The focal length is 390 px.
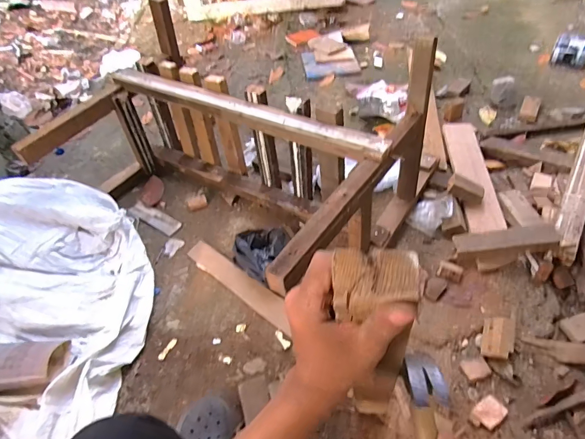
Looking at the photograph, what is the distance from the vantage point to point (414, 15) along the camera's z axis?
7.081ft

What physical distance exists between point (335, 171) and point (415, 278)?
81.4cm

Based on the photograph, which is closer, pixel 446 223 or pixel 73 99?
pixel 446 223

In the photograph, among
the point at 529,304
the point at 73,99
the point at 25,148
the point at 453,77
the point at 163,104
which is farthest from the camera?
the point at 73,99

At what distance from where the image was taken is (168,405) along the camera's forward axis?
0.871m

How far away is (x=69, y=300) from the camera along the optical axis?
103.3 cm

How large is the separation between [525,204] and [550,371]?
1.504ft

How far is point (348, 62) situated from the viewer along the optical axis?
1.846 m

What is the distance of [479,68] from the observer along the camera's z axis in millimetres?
1725

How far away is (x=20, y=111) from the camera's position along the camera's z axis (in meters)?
1.803

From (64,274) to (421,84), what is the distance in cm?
105.9

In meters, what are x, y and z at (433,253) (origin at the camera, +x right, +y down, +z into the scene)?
(0.386, 0.093, 1.075)

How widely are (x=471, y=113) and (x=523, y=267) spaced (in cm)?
73.9

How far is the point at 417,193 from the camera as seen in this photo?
1.198 meters

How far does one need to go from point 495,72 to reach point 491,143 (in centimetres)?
53.7

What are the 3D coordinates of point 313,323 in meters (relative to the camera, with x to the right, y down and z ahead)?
(0.015, 0.075, 0.280)

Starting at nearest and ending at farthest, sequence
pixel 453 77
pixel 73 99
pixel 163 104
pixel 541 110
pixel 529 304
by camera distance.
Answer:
pixel 529 304 → pixel 163 104 → pixel 541 110 → pixel 453 77 → pixel 73 99

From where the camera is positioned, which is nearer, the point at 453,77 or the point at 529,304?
the point at 529,304

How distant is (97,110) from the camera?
1219mm

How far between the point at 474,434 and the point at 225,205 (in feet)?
2.964

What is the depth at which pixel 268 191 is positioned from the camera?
123.6 centimetres

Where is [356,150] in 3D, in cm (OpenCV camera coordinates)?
(14.1, -15.0, 86.0)

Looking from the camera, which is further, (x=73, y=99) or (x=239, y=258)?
(x=73, y=99)
